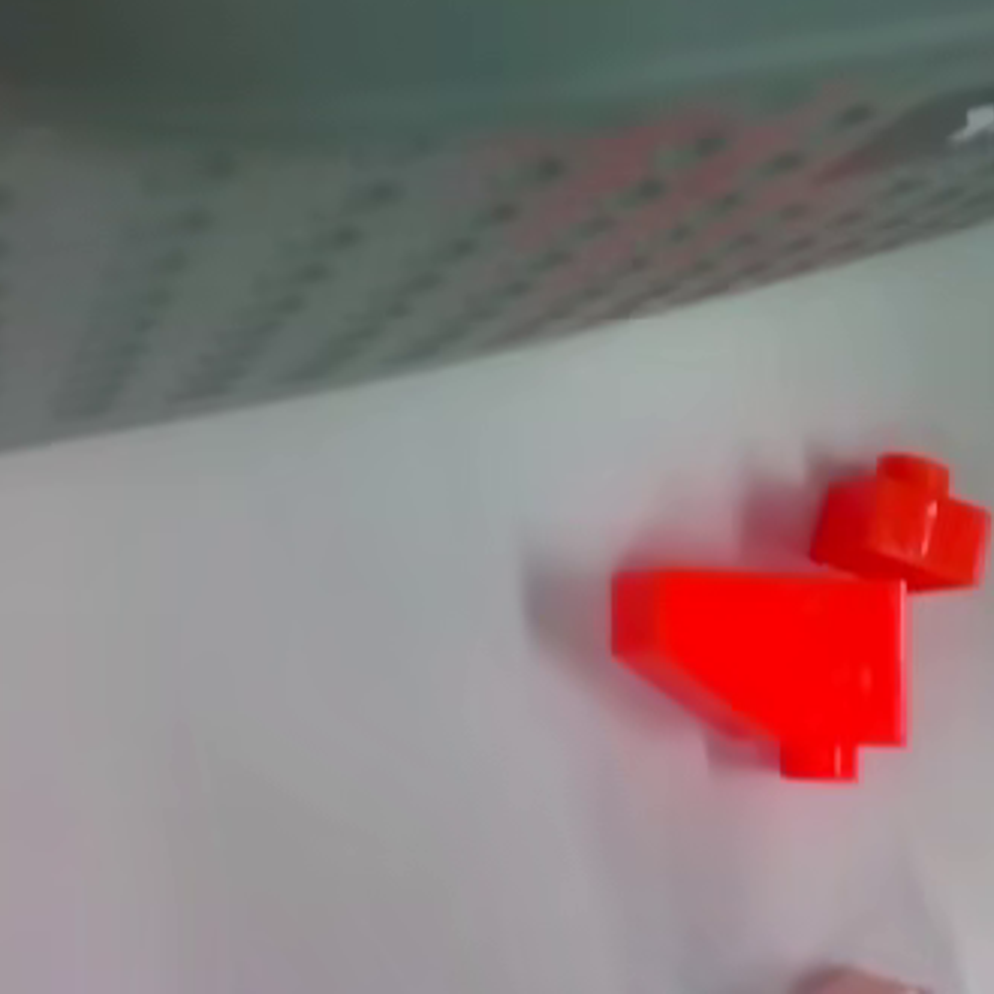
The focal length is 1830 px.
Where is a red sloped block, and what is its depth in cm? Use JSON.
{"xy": [781, 661], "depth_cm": 20.6}
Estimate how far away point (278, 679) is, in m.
0.20
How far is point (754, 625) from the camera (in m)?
0.21
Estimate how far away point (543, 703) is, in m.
0.21
